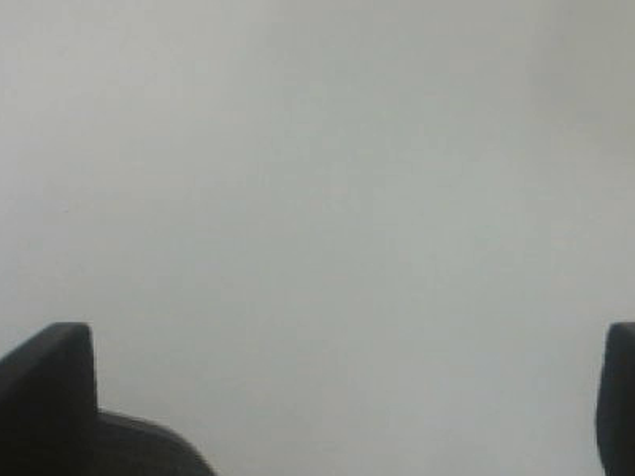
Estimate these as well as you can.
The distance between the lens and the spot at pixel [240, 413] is 34.8 cm.
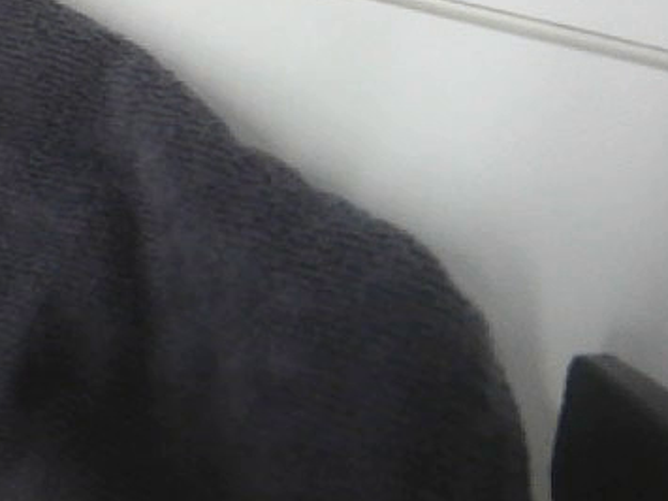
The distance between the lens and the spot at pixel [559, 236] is 14.6 cm.
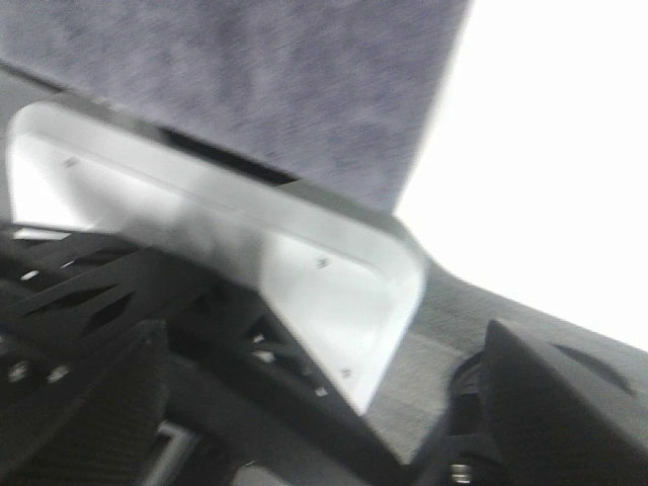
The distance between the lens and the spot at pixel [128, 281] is 43.5 cm.
